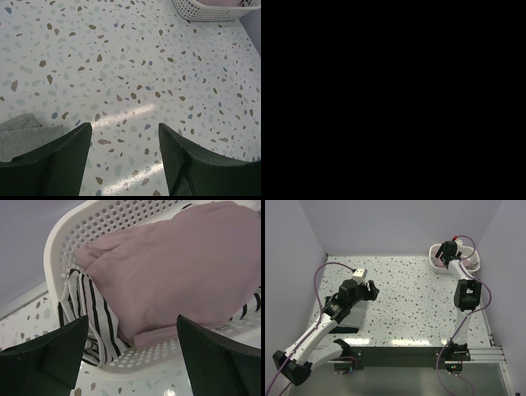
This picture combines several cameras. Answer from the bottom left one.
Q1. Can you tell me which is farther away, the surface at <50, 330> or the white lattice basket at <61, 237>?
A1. The surface at <50, 330> is deeper.

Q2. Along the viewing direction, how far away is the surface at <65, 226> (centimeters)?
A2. I'd estimate 22.3 cm.

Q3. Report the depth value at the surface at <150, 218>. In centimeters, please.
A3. Roughly 27.5 cm.

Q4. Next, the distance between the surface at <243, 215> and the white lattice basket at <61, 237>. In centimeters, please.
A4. About 27.0 cm.

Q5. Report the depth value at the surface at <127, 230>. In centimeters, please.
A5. I'd say 27.6 cm.

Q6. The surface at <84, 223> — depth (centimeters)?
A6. The camera is 23.5 cm from the surface at <84, 223>.

